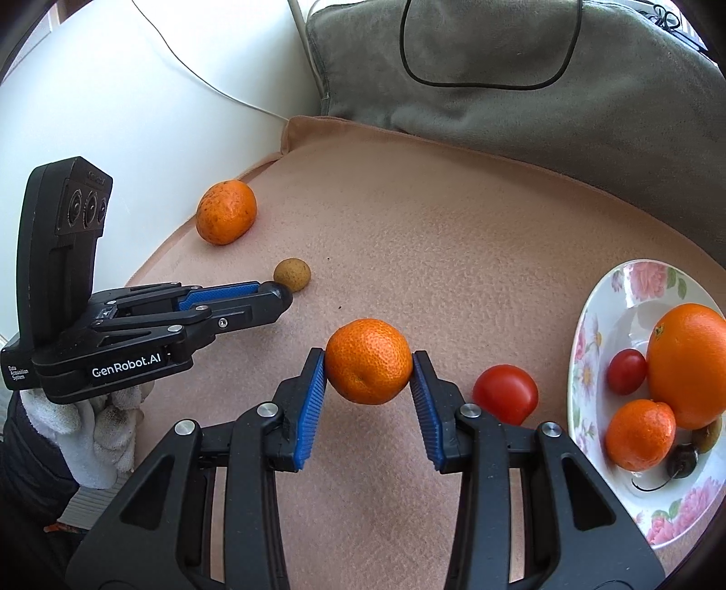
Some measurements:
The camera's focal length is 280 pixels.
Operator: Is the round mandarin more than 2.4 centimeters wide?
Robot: Yes
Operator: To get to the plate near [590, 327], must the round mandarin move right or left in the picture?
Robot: Right
